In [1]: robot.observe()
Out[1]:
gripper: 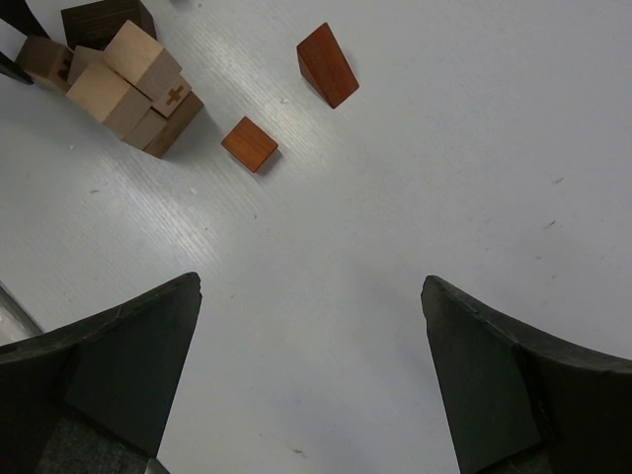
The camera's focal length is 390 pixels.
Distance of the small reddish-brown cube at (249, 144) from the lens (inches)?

11.9 inches

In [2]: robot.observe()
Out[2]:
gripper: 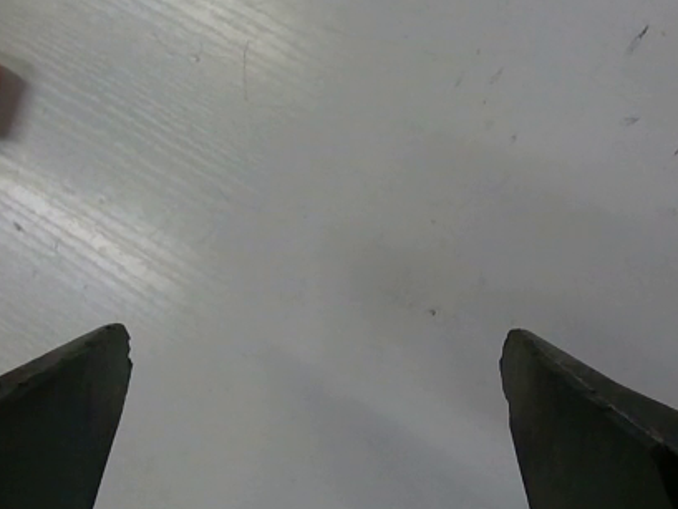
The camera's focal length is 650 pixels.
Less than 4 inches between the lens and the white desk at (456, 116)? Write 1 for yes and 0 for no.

0

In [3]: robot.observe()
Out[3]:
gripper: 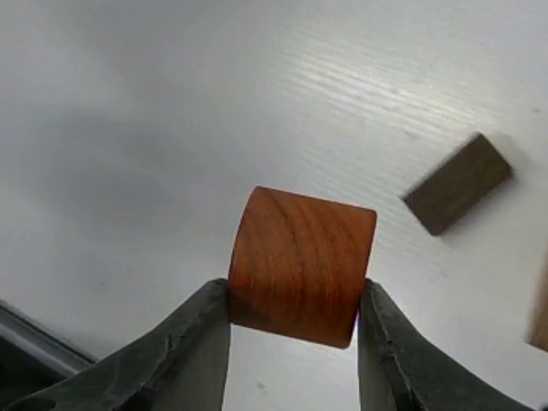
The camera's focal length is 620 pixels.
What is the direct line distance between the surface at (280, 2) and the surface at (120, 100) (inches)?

5.6 inches

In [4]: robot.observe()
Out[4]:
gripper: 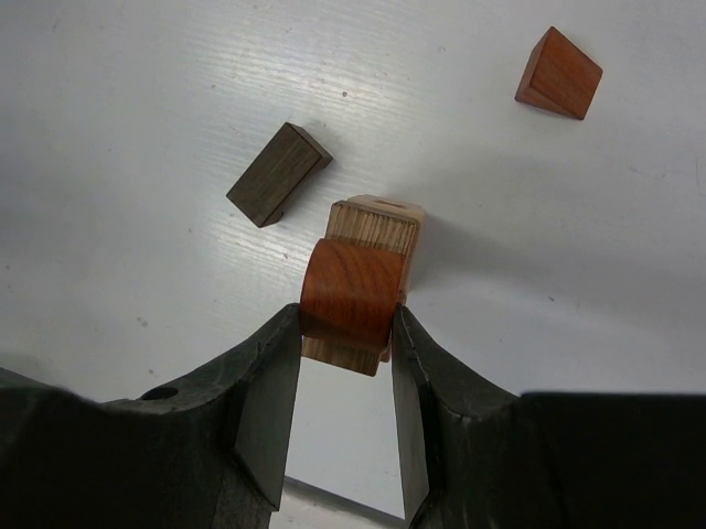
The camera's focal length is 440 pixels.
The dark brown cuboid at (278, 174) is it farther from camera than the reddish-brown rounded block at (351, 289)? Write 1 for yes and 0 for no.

1

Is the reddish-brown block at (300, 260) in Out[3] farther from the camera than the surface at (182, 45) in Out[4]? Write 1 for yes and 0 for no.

0

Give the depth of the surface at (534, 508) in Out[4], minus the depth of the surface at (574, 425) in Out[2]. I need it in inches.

-2.7 inches

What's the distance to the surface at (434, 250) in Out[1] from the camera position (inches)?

12.5 inches

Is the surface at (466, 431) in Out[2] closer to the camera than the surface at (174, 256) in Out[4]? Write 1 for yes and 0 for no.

1

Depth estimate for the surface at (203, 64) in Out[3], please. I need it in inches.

17.6 inches

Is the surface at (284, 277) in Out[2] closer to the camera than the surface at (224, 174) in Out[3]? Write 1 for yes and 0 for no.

1

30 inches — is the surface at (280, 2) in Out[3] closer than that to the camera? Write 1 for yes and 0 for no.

1

